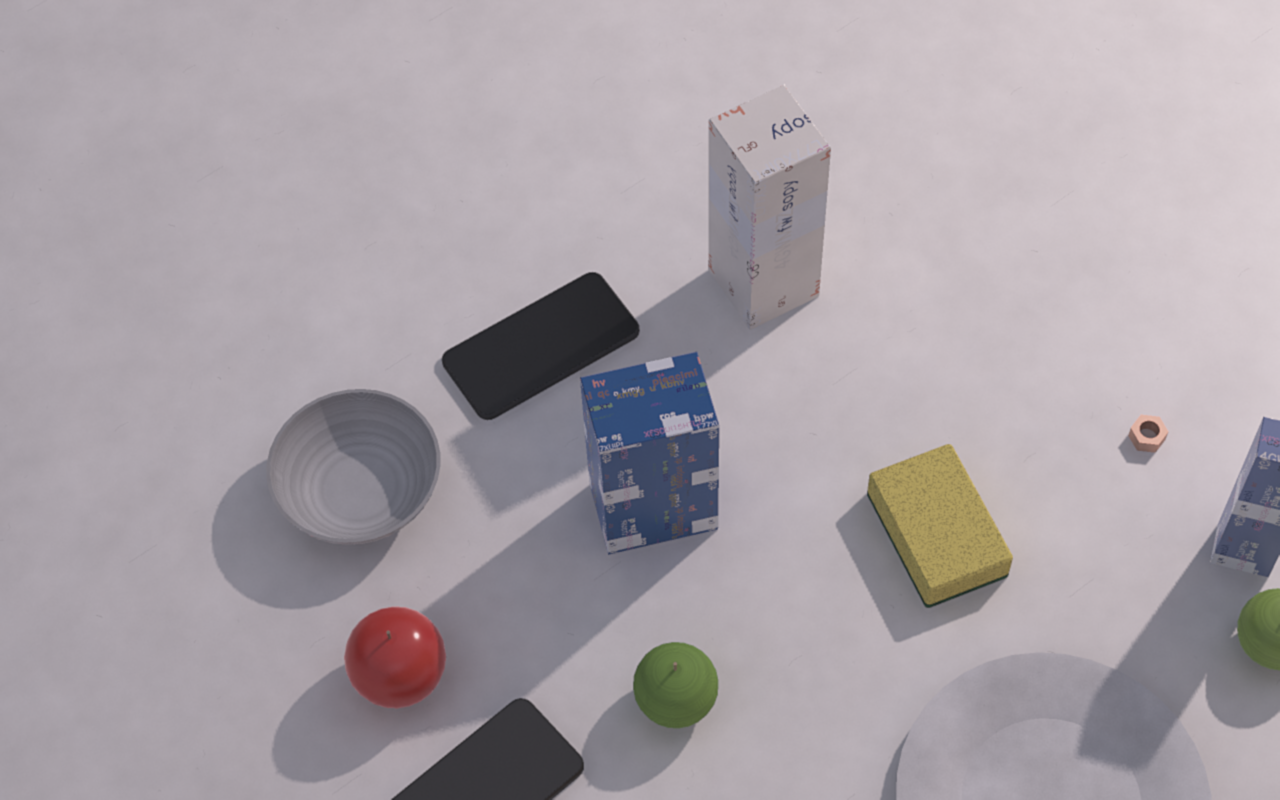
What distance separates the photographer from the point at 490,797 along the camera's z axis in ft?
5.54

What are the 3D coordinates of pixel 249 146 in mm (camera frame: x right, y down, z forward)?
(-339, -220, 2003)

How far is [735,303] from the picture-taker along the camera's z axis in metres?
1.90

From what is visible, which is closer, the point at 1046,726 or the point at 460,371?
the point at 1046,726

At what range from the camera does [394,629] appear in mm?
1693

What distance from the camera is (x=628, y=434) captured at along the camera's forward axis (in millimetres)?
1658

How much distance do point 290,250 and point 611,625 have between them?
44.4 cm

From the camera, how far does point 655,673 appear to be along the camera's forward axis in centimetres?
168.5

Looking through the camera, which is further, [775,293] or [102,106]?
[102,106]

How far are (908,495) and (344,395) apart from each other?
1.479 ft

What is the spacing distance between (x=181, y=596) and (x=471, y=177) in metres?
0.45

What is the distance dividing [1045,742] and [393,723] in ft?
1.59

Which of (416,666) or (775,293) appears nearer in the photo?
(416,666)

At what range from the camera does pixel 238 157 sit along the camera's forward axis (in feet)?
6.55

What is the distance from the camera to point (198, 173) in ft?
6.53

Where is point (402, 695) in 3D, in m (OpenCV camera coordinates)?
(-0.174, 0.217, 1.693)

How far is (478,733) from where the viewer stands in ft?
5.63
